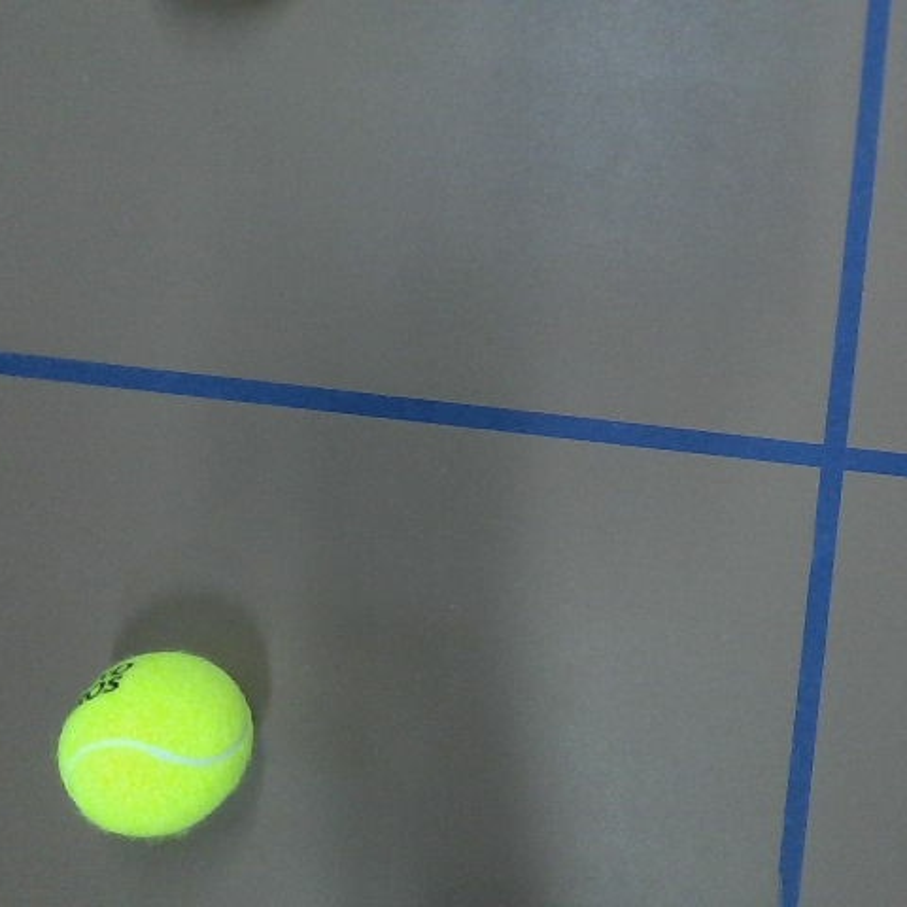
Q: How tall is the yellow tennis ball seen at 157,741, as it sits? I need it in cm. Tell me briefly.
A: Its top is 6.6 centimetres up.
